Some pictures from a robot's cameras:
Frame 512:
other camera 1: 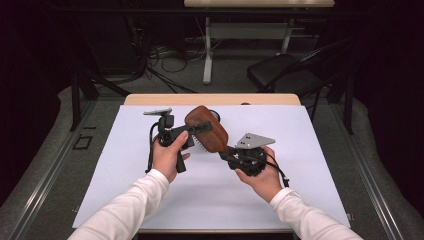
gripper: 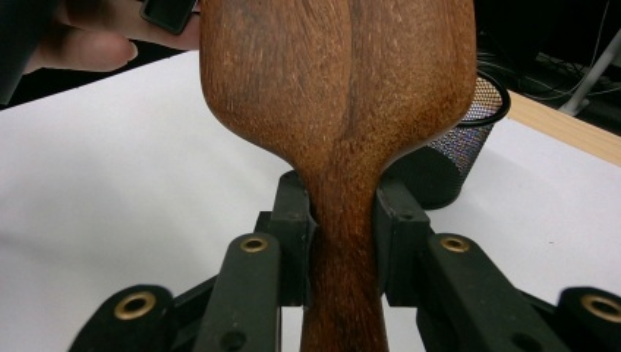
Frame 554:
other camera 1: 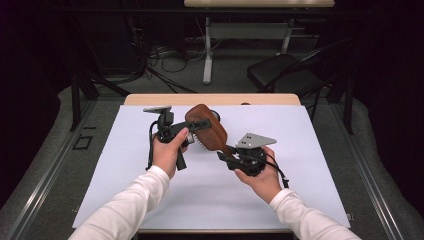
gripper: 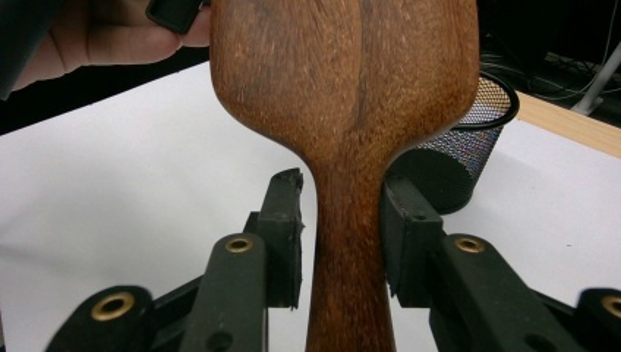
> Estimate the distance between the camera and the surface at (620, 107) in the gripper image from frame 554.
56.6 in
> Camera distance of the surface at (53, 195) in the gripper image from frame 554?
12.3 in
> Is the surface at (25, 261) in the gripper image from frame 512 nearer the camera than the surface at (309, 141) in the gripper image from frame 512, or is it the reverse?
The surface at (309, 141) in the gripper image from frame 512
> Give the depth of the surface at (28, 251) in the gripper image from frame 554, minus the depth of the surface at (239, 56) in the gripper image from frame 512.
7.5 in
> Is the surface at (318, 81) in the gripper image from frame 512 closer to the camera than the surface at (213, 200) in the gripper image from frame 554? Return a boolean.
True
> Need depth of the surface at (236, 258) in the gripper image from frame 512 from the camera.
2.5 in
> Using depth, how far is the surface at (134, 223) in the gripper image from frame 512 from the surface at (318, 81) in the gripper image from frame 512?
10.1 in
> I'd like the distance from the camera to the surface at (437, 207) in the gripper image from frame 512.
11.0 in
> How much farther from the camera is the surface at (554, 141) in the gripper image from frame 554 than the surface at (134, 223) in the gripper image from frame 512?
2.6 in
